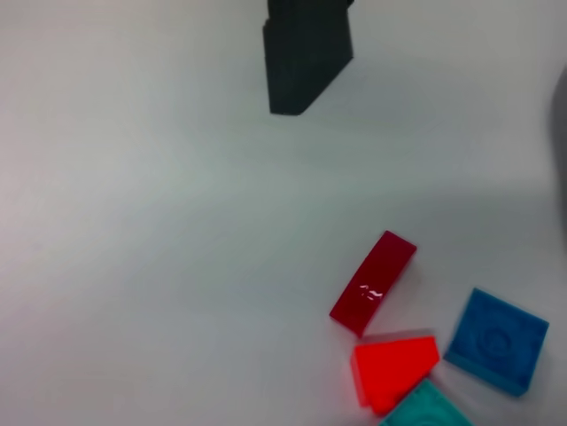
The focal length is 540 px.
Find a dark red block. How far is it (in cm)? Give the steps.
Location: (355, 308)
Edge pixels: (357, 271), (387, 291)
Size in the image = √((387 - 357)² + (291 - 271)²) = 36 px
Actual size ≈ 1.5 cm
Distance = focal length × actual size / size in the image = 540 × 1.5 / 36 = 22.5 cm
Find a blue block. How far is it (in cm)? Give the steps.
Location: (497, 343)
Edge pixels: (482, 379), (516, 307)
Size in the image = √((516 - 482)² + (379 - 307)²) = 80 px
Actual size ≈ 3.3 cm
Distance = focal length × actual size / size in the image = 540 × 3.3 / 80 = 22.3 cm
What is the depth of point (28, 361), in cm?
21.5
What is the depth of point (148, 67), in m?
0.310
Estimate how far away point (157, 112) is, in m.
0.290
